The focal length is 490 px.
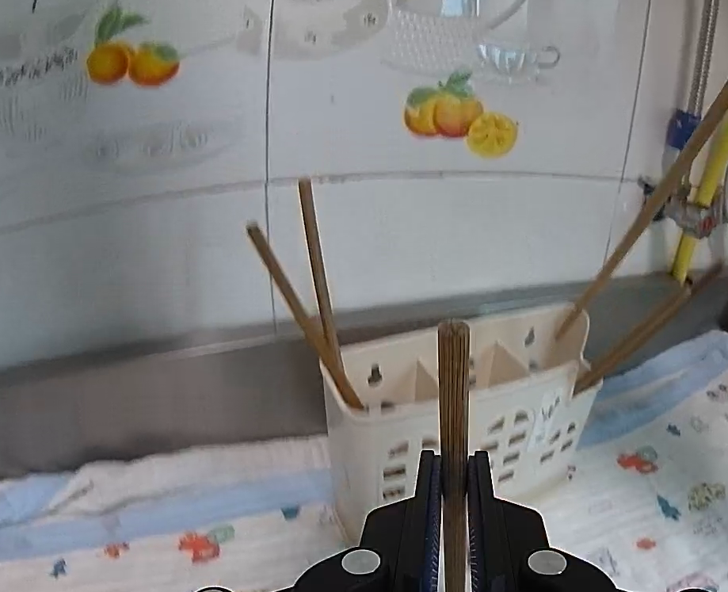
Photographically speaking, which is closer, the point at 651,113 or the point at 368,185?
the point at 368,185

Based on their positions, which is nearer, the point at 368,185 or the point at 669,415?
the point at 368,185

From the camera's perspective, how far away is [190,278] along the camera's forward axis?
13.73 inches

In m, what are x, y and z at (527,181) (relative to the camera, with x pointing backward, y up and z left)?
(-0.396, 0.101, -0.138)

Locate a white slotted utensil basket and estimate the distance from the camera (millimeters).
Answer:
(504, 424), 276 millimeters

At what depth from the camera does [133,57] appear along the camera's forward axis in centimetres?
26.9

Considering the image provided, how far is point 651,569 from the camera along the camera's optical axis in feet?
0.889

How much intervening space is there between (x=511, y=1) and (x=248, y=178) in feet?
0.782

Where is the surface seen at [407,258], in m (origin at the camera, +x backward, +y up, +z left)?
(-0.396, 0.030, -0.035)

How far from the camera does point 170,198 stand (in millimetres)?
320

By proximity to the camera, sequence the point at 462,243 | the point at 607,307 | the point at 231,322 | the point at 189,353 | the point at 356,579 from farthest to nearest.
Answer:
the point at 607,307 → the point at 462,243 → the point at 231,322 → the point at 189,353 → the point at 356,579

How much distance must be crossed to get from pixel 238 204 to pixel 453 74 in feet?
0.600

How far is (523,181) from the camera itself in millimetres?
395

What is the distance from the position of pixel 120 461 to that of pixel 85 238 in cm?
18.1

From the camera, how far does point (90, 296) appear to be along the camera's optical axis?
32.8 cm

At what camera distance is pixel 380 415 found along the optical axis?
0.242 m

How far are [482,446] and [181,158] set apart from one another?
0.891 ft

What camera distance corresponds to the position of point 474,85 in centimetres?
34.5

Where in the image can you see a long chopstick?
[657,203]
